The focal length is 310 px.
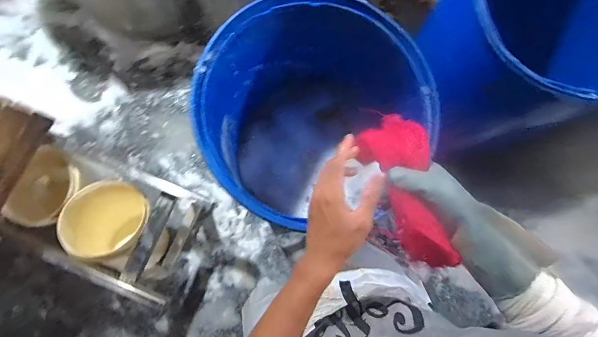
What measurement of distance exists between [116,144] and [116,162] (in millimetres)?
104

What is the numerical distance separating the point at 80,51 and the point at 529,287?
2.098m

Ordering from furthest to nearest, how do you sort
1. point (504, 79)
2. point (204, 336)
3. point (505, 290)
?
point (204, 336)
point (504, 79)
point (505, 290)

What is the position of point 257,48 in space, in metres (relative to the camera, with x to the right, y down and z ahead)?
(-0.137, -0.396, 1.028)

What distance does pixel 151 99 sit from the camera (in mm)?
1663

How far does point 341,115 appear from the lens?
1.136m

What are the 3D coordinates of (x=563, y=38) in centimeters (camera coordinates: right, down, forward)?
(84.1, -41.3, 98.7)

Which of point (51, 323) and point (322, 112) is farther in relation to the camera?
point (51, 323)

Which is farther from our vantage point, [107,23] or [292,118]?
[107,23]

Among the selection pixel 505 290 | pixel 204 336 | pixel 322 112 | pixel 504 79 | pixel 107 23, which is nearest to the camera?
pixel 505 290

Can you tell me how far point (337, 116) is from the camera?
3.747ft

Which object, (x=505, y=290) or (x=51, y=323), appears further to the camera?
(x=51, y=323)

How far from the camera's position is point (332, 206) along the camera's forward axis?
41.3 cm

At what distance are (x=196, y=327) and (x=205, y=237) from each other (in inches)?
16.92

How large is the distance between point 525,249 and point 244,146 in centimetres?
95.1

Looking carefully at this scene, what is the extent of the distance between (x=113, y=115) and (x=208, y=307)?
1081 mm

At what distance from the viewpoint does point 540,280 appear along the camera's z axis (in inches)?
16.78

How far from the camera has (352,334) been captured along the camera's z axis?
0.401 m

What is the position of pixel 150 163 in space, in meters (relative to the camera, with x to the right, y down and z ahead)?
(-0.748, -0.026, 1.563)

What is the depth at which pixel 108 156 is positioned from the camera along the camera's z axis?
1.536m

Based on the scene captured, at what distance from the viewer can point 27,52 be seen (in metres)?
1.687

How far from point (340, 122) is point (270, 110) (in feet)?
0.867

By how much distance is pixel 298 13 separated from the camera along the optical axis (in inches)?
37.93
